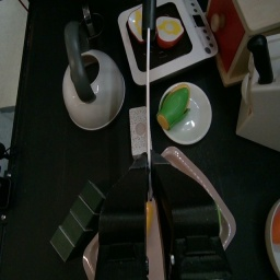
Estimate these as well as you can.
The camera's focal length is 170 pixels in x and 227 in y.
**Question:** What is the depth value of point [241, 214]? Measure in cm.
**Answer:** 31.0

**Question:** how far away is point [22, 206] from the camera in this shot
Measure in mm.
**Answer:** 364

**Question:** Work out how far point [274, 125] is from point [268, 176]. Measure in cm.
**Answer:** 8.3

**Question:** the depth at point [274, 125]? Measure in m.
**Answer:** 0.285

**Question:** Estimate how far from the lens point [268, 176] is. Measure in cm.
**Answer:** 32.3

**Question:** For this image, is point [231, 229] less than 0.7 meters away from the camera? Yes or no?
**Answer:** Yes.

